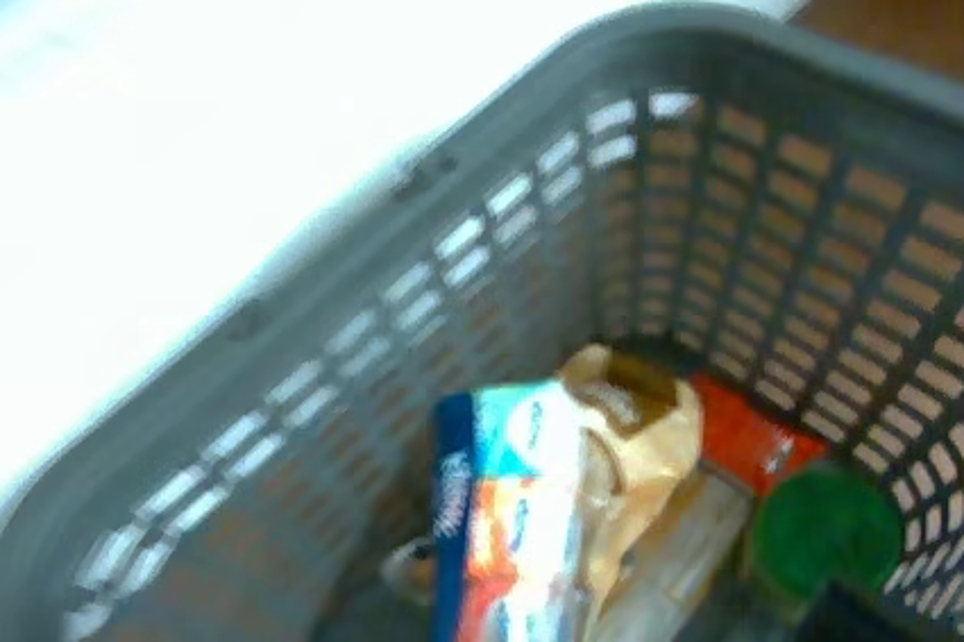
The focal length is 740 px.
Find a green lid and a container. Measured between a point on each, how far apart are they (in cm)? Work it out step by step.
Green lid: pixel (826, 527), depth: about 39.7 cm
Container: pixel (726, 191), depth: about 40.0 cm
Difference across the image: about 19.0 cm
Depth difference = 40.0 - 39.7 = 0.3 cm
Straight-line distance = sqrt(difference across the image^2 + depth difference^2) = sqrt(19.0^2 + 0.3^2) = 19.0 cm
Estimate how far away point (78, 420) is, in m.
0.429
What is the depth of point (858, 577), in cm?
38.3
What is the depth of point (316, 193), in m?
0.446
